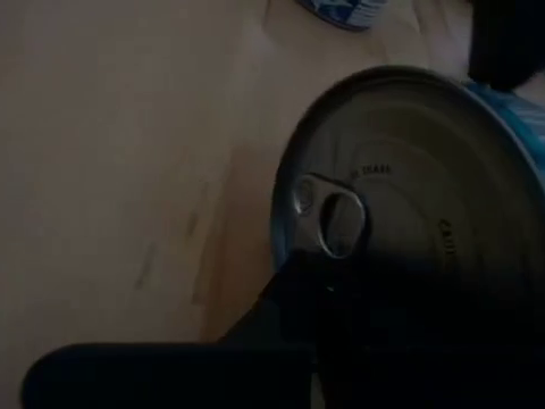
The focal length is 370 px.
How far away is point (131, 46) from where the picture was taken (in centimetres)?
15.7

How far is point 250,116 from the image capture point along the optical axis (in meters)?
0.162

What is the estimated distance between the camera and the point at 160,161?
0.130 meters

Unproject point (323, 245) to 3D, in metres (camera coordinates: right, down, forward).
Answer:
(0.014, 0.012, 0.104)

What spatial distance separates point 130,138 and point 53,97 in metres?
0.028

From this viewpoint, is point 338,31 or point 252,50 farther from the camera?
point 338,31

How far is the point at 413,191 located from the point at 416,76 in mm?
26

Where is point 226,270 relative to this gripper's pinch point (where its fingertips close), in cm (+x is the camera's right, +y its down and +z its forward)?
(-2.8, 0.1, 0.8)

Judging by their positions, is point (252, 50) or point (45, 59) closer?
point (45, 59)

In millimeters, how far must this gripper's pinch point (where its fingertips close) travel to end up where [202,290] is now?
34

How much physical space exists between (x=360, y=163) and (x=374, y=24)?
23.0 centimetres

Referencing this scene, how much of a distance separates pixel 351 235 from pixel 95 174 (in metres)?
0.082

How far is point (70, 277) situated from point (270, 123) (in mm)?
102

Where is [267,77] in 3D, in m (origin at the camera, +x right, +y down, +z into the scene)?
(-0.002, -0.063, 0.184)

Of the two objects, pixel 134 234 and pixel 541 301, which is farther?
pixel 134 234

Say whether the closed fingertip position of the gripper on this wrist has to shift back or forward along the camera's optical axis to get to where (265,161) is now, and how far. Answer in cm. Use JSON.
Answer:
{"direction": "forward", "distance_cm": 4.2}

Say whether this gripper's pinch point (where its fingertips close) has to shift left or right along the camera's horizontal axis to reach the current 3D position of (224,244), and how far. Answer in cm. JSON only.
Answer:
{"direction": "left", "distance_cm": 2.9}

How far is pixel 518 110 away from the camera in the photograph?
0.235 ft

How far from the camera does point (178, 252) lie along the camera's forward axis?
114mm

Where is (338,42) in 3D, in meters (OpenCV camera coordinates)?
(0.043, -0.105, 0.238)

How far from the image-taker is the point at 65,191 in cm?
11.0

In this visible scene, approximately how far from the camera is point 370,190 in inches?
3.66

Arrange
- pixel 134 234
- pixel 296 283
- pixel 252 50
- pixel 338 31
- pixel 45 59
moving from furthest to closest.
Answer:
pixel 338 31 → pixel 252 50 → pixel 45 59 → pixel 134 234 → pixel 296 283

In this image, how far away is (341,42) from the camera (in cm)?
23.9

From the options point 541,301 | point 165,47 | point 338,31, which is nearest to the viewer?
point 541,301

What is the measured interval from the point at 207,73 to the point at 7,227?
10.3 cm

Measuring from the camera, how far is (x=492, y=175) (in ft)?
0.224
